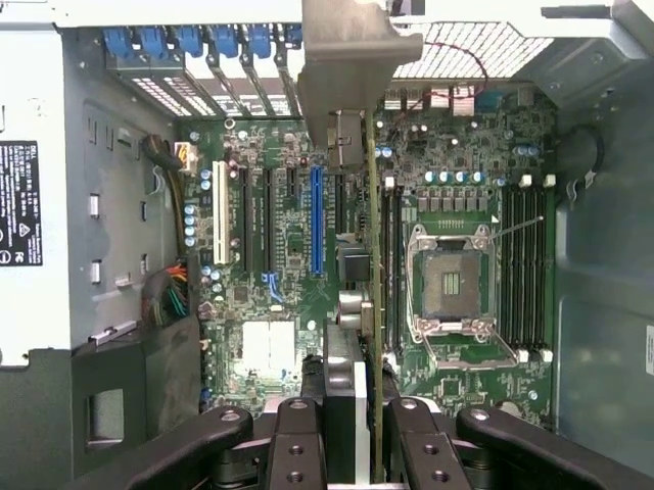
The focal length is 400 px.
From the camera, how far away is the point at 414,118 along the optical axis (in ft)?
1.117

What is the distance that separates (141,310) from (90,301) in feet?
0.198

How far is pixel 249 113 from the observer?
33.3cm

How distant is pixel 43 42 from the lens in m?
0.202

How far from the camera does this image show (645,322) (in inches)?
9.76

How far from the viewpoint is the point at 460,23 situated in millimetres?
215

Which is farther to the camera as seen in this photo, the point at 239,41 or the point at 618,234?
the point at 618,234

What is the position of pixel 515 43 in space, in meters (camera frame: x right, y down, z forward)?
(0.117, -0.128, 0.246)

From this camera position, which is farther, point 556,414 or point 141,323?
point 556,414

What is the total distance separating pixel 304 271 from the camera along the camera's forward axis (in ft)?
1.147

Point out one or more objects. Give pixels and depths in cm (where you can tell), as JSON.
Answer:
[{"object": "gpu", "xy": [373, 254]}, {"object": "bracket", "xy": [352, 61]}, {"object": "processor socket", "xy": [450, 286], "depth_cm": 34.8}]

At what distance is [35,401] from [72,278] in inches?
2.61

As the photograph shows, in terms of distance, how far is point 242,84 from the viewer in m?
0.269

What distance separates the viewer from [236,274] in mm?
350

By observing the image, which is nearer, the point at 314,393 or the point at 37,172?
the point at 314,393

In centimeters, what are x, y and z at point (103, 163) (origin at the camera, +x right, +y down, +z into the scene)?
(-13.4, -5.2, 24.1)

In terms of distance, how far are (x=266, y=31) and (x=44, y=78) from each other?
0.117 metres

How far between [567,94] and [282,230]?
0.237m
